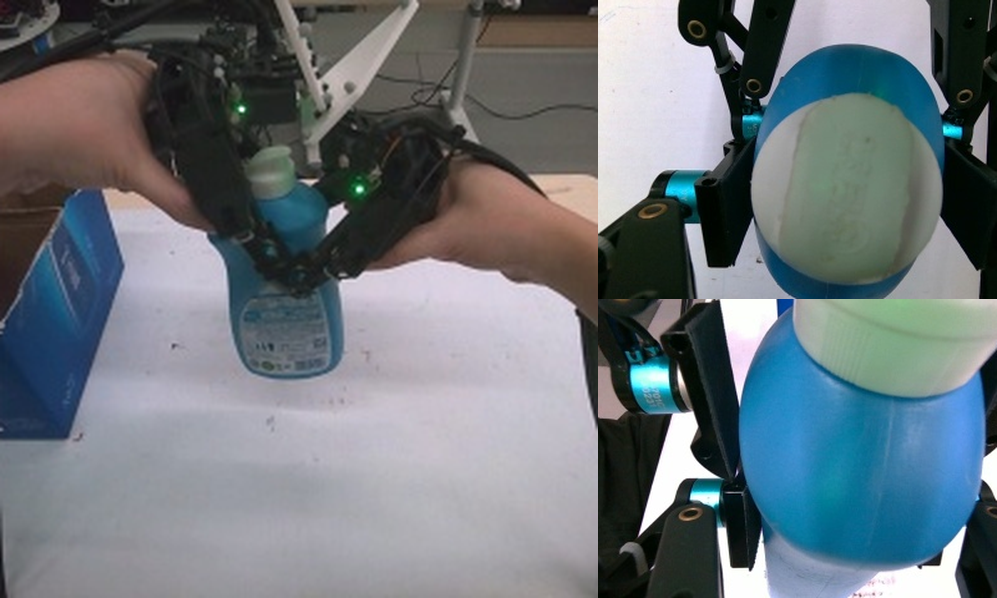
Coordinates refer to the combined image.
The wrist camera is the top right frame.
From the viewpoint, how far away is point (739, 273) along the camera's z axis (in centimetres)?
33.1

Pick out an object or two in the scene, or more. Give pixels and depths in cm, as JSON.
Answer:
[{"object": "cap", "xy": [849, 187], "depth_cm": 5.8}]

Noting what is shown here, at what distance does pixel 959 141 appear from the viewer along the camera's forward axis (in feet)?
0.353

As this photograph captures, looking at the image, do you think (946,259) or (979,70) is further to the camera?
(946,259)

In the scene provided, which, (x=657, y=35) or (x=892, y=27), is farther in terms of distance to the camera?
(x=657, y=35)

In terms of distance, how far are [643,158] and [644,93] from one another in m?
0.079

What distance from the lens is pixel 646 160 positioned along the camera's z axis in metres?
0.347

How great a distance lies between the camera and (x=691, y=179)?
82 mm

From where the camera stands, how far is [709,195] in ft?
0.242

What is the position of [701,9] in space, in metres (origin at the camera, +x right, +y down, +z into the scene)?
(-0.029, -0.043, 0.086)

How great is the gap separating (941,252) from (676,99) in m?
0.362

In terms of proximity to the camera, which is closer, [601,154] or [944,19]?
[944,19]

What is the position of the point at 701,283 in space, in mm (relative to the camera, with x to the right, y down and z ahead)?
(-113, 157, 335)

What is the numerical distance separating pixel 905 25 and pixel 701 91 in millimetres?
258

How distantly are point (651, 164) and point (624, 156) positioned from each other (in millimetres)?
35

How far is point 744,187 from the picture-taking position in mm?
88

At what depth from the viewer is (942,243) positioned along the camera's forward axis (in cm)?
30.9

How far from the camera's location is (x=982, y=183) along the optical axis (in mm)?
68
